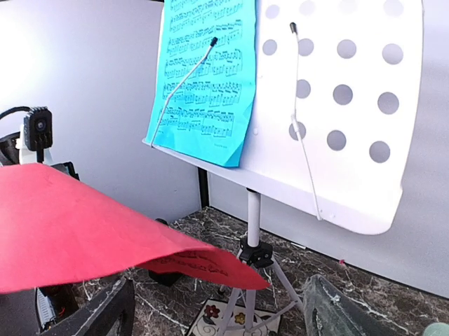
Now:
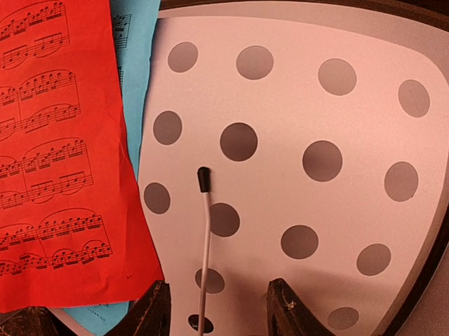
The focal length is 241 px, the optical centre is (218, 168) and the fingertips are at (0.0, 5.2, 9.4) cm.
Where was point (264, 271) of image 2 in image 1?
[331, 70]
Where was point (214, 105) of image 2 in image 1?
out of view
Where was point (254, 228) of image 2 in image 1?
[321, 46]
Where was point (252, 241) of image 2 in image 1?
[321, 54]
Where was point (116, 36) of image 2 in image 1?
out of view
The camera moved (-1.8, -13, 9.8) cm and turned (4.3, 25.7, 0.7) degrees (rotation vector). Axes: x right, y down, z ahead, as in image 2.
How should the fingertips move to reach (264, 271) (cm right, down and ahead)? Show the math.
Same point in image 1: (331, 70)
Lens distortion: too large to triangulate
Estimated depth ~ 12.3 cm
Right of the camera ~ 2.6 cm
Down from the camera ~ 5.7 cm
From the fingertips = (right, down, depth) - fingertips = (2.6, 5.7, 12.3) - (0.0, 5.2, 9.4) = (2.6, 0.5, 2.9) cm
If I closed now, would that point be between the fingertips? no
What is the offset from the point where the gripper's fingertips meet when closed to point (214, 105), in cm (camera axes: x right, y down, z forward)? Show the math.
Same point in image 1: out of view, so can't triangulate
Estimated depth ~ 12.4 cm
Right of the camera = (x - centre x) * depth / focal length = (214 - 218) * 12.4 / 241 = -0.2 cm
Down from the camera = (y - centre y) * depth / focal length = (105 - 168) * 12.4 / 241 = -3.2 cm
From the fingertips = (right, down, depth) - fingertips = (-0.2, -3.2, 12.4) - (0.0, 5.2, 9.4) = (-0.2, -8.4, 3.0) cm
If I closed now, would that point be between the fingertips? no
